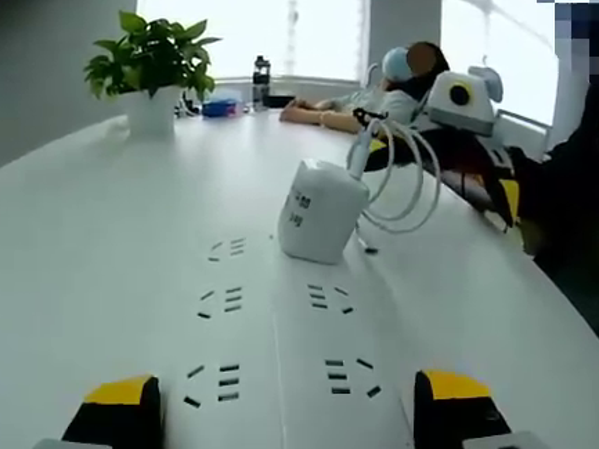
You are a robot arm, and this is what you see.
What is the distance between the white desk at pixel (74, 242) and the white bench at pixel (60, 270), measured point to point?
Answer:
It's about 45 millimetres.
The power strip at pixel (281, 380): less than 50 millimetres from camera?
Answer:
no
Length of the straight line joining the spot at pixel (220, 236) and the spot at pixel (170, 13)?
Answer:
Roughly 2376 millimetres.
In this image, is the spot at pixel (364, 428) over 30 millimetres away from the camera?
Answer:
yes
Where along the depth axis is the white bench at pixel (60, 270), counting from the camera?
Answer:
179 millimetres.
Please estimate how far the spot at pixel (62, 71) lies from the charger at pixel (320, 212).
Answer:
It's about 2675 millimetres.
